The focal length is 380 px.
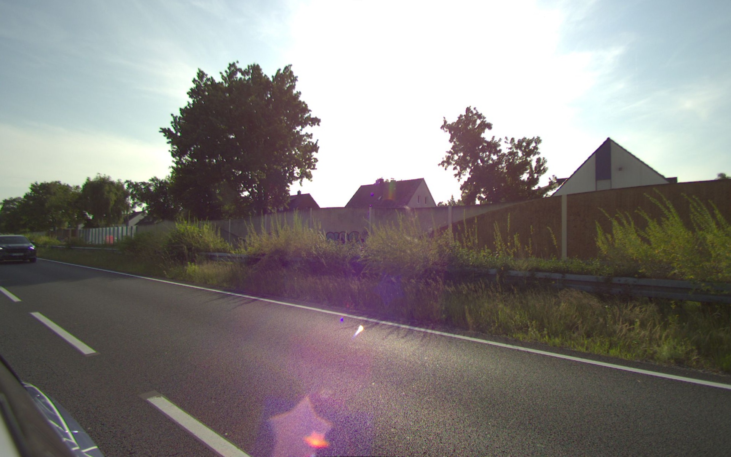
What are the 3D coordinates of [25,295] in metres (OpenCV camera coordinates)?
(-8.67, 1.72, 9.85)

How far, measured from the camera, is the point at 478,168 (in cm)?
2245

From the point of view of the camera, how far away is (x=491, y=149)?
84.8ft

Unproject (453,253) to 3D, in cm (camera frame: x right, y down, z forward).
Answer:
(213, 59, 863)

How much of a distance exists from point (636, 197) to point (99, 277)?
2184 cm

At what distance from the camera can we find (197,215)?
48.3 m

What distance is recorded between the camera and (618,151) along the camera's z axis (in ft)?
111

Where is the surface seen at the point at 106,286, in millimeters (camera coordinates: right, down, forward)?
(-7670, 1737, 11499)

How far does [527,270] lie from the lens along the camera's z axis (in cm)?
732

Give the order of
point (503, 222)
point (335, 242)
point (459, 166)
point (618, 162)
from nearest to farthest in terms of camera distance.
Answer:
1. point (335, 242)
2. point (503, 222)
3. point (459, 166)
4. point (618, 162)

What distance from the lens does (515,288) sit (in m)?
7.50

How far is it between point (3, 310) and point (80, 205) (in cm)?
8639

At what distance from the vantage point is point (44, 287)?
37.2ft

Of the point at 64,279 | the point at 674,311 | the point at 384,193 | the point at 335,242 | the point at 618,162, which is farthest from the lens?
the point at 384,193

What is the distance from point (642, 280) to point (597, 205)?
42.3 feet

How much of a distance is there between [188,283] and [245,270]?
1.84 m

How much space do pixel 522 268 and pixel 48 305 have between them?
33.5ft

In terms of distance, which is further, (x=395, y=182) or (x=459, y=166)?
(x=395, y=182)

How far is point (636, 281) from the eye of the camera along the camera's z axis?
20.8 feet

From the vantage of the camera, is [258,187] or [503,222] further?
[258,187]

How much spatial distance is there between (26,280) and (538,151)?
81.5 ft

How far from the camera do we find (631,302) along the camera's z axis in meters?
6.18

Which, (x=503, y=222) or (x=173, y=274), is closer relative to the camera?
(x=173, y=274)
